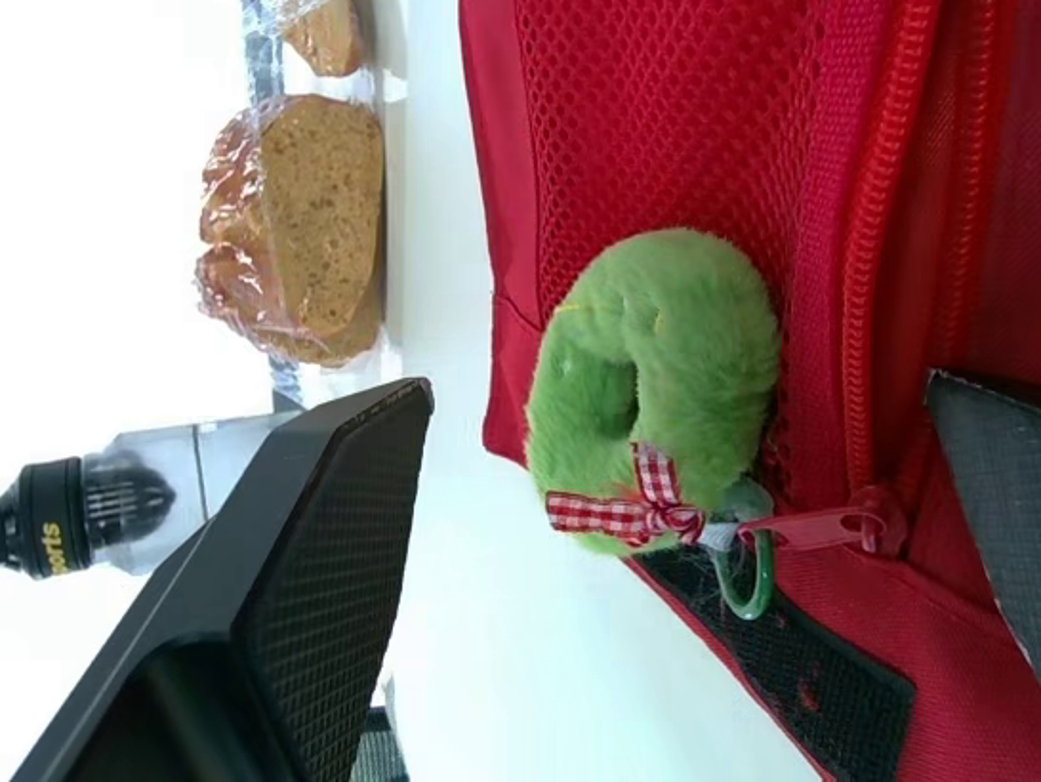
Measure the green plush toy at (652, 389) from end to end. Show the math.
Physical size ~ 5.2 cm
Opposite edges: (614, 553), (689, 232)
Size in pixels = sqrt((689 - 614)**2 + (553 - 232)**2) = 330 px
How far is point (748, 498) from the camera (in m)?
0.11
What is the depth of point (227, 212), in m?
0.33
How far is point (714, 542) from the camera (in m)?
0.11
